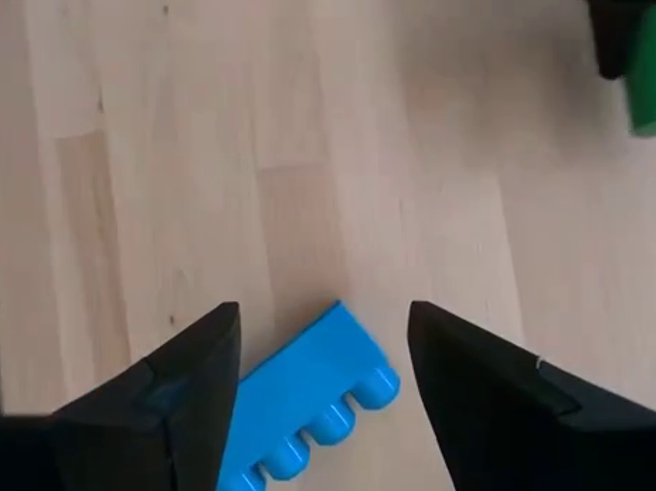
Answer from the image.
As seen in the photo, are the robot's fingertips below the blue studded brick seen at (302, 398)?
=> No.
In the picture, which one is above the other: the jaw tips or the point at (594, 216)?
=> The point at (594, 216).
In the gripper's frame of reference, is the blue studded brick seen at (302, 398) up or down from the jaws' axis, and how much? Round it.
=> Down: 11cm.
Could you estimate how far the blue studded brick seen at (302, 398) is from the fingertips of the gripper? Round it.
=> 15cm.
